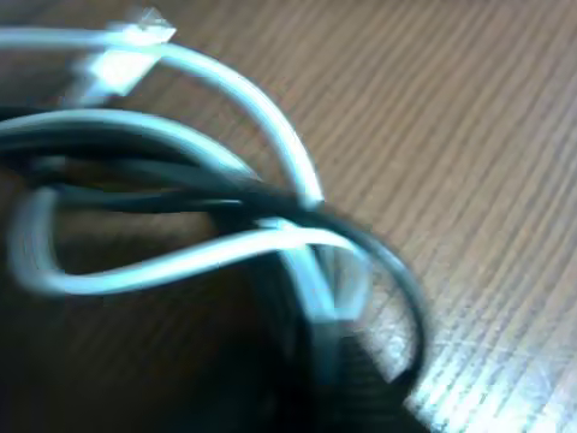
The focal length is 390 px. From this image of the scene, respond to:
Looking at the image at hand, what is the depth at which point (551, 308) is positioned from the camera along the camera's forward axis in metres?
0.114

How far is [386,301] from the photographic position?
10.7cm

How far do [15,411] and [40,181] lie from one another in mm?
53

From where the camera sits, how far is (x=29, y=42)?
0.106 m

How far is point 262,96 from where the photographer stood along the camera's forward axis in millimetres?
113

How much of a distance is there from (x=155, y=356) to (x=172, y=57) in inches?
3.17

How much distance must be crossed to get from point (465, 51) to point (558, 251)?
0.232 ft

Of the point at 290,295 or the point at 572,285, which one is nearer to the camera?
the point at 290,295

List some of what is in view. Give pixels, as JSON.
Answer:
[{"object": "cables", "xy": [296, 229]}]

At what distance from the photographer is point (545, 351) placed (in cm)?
11.2

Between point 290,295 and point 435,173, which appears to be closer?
point 290,295

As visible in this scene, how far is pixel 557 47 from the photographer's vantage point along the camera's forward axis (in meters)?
0.132

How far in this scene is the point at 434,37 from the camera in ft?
0.411

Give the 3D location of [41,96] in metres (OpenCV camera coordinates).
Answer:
(-0.065, -0.031, 0.104)

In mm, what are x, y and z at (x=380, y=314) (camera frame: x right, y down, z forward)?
(25, 27, 106)

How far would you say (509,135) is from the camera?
0.123 meters

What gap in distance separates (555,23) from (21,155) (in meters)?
0.169

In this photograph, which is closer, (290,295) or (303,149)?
(290,295)
